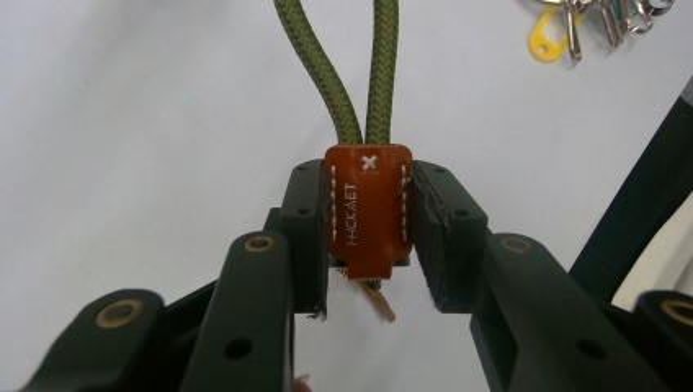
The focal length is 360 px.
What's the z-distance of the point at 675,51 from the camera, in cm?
23 cm.

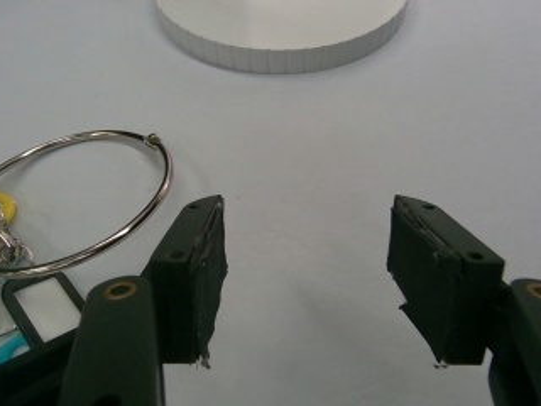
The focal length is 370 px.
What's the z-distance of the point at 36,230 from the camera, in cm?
16 cm.

